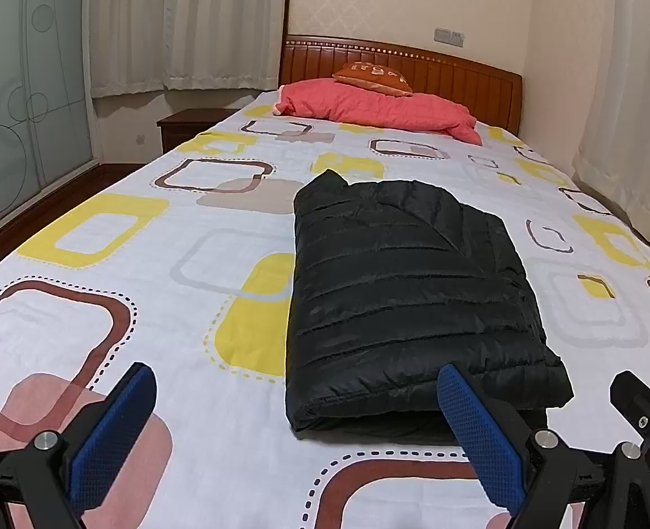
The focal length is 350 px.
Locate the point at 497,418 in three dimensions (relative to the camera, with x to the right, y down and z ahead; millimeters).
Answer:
(46, 39, 77)

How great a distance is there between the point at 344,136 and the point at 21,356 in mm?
1106

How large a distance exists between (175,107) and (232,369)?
6.954ft

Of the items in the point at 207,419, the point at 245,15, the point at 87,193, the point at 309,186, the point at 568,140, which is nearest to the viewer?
the point at 207,419

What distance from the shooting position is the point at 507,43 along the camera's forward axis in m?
1.493

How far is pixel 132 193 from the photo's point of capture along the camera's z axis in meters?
0.624

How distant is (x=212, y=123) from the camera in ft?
5.220

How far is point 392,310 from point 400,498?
157mm

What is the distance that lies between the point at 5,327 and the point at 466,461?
523 millimetres

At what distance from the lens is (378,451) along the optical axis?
259 mm

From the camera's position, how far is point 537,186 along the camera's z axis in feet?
3.144

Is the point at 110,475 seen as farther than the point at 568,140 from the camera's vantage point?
No

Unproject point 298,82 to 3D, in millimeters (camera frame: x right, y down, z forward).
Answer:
(-119, -911, 1582)

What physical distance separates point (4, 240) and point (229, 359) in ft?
6.542

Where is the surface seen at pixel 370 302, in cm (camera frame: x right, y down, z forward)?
(4.0, 3.2, 30.1)

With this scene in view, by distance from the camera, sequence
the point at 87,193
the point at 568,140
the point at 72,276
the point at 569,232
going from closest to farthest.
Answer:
the point at 72,276
the point at 569,232
the point at 568,140
the point at 87,193

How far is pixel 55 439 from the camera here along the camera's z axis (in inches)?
2.18

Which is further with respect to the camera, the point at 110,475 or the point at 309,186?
the point at 309,186

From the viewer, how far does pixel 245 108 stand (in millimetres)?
1416

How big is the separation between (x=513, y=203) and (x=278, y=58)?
57.01 inches

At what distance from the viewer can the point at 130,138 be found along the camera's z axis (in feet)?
6.753

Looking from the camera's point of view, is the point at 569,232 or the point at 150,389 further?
the point at 569,232

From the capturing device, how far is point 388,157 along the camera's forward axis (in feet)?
3.166
